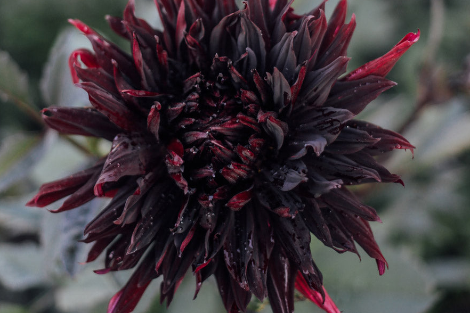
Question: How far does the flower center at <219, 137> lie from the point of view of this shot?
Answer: 244 mm

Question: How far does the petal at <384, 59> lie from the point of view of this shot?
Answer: 233 mm

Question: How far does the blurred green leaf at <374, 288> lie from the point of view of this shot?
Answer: 335 mm

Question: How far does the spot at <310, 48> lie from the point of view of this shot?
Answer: 237 mm

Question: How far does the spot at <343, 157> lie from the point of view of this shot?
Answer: 236 mm

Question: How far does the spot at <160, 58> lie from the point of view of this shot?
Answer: 248 mm

